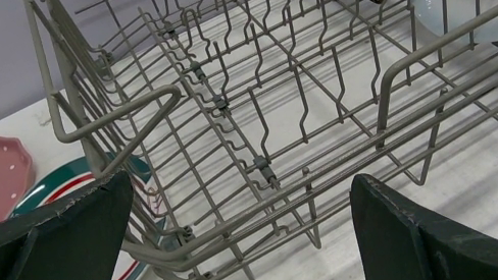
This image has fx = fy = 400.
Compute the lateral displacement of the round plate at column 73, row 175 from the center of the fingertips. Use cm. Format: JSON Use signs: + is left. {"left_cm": 21.4}
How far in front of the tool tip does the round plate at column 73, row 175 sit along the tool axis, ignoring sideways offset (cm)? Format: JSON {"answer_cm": 18.6}
